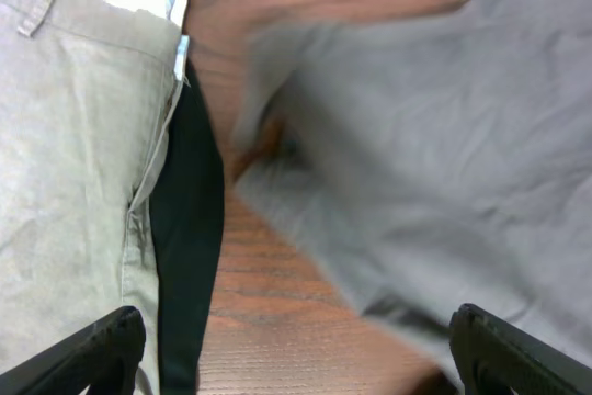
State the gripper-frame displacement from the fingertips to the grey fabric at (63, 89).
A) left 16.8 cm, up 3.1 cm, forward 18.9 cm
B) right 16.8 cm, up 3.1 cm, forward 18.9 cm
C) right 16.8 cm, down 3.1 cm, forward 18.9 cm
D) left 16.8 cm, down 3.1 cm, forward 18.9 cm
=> A) left 16.8 cm, up 3.1 cm, forward 18.9 cm
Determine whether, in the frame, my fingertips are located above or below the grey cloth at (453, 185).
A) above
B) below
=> B) below
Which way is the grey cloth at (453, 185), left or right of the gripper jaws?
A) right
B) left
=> A) right
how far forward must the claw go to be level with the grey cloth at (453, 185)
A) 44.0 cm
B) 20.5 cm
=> B) 20.5 cm
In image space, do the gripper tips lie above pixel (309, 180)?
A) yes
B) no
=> B) no
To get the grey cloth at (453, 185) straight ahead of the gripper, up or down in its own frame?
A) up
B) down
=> B) down
